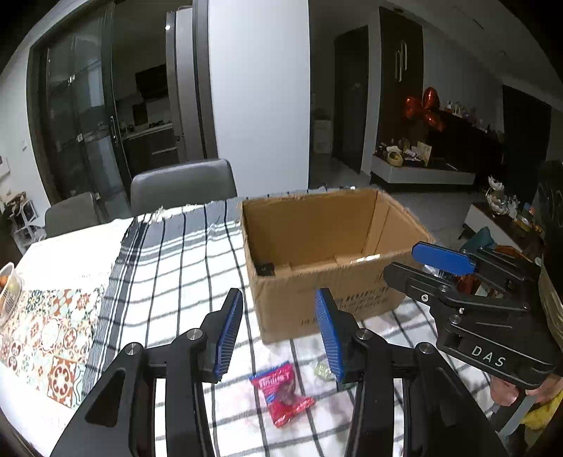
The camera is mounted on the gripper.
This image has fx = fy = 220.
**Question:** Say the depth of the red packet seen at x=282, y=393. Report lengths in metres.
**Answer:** about 0.21m

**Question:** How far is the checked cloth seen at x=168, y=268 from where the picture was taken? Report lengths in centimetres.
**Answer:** about 41cm

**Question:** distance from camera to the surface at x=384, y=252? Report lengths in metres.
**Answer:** about 0.35m

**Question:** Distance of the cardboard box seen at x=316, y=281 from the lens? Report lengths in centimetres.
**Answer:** about 20cm

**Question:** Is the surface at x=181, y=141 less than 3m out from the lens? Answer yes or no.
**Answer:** yes

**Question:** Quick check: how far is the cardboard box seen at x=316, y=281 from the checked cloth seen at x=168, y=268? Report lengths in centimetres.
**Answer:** about 34cm

